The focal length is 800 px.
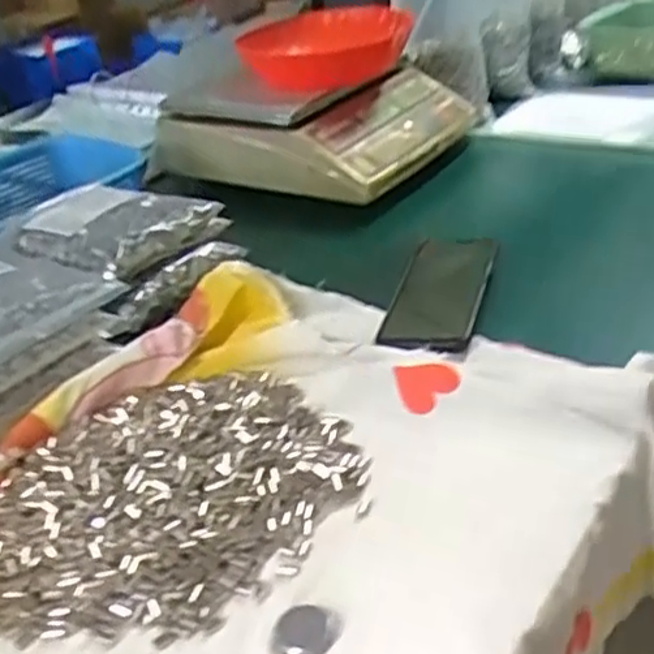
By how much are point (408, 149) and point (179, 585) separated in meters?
0.602

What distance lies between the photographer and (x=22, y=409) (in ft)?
1.886

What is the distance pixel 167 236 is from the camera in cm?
67.3

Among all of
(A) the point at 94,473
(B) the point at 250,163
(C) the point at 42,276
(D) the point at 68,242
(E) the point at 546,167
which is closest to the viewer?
(A) the point at 94,473

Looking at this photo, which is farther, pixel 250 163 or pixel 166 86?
pixel 166 86

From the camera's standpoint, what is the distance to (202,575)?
454 mm

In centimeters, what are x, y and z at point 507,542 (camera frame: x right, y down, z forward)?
(10.2, 12.2, 44.7)

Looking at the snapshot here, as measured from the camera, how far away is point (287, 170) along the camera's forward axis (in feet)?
2.802

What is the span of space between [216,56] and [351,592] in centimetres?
83.5

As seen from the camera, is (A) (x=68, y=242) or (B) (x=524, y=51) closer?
(A) (x=68, y=242)

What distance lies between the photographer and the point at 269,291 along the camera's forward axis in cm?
67.6

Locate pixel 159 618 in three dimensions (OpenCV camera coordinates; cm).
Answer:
(-9.2, 15.9, 43.5)

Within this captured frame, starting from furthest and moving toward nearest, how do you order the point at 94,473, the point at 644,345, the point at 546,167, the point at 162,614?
1. the point at 644,345
2. the point at 546,167
3. the point at 94,473
4. the point at 162,614

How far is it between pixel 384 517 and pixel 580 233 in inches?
29.94

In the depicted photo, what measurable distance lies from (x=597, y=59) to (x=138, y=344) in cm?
77.2

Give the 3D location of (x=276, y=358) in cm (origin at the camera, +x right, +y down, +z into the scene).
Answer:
(-4.0, 2.5, 63.2)

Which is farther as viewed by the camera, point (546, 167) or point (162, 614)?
point (546, 167)

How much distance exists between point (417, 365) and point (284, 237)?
410 millimetres

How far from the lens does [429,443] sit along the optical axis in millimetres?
525

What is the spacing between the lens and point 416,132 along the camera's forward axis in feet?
3.029

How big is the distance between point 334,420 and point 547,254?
0.723 metres

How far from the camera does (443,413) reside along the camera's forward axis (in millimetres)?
539

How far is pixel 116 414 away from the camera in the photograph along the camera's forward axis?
1.886 ft
